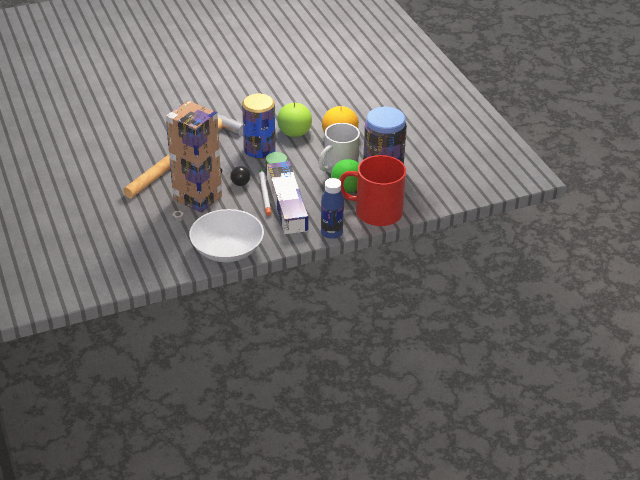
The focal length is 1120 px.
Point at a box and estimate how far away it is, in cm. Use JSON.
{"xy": [287, 197], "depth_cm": 215.2}
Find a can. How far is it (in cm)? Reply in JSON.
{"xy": [258, 125], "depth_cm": 224.9}
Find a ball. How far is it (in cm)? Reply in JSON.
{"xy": [240, 176], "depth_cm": 221.1}
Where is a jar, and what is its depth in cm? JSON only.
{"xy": [385, 133], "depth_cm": 215.9}
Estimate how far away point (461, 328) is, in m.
3.098
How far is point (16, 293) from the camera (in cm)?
199.4
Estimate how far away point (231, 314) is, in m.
3.129
